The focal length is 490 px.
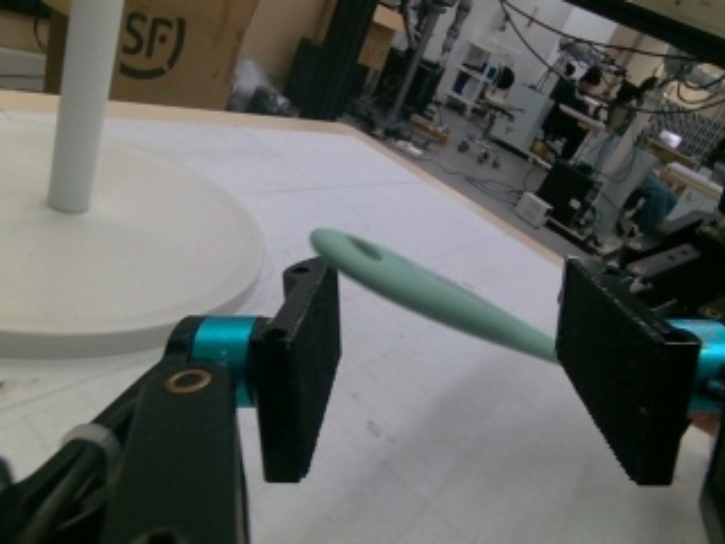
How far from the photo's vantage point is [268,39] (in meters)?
3.064

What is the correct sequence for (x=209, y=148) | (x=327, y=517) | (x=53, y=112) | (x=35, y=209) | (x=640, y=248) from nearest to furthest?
(x=327, y=517) < (x=640, y=248) < (x=35, y=209) < (x=53, y=112) < (x=209, y=148)

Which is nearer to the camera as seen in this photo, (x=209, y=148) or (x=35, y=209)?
(x=35, y=209)

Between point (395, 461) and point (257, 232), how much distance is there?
0.172 metres

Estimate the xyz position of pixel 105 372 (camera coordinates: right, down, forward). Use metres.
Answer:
(-0.103, 0.041, 0.206)

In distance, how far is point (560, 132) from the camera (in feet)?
13.125

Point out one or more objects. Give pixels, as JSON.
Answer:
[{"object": "handle", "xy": [433, 298]}]

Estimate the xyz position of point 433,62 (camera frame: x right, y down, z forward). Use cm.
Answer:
(51.8, -150.7, 349.4)

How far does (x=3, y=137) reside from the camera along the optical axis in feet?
1.014

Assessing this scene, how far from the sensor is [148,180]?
0.329 m

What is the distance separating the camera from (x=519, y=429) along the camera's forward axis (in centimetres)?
26.9

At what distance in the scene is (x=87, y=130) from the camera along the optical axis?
250 mm

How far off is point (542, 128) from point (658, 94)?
1.026 m

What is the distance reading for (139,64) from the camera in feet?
5.125

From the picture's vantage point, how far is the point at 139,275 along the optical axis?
0.808 ft

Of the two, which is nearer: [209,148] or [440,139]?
[209,148]

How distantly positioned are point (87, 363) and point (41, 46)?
8.732ft

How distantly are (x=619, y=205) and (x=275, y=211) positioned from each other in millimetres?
3303
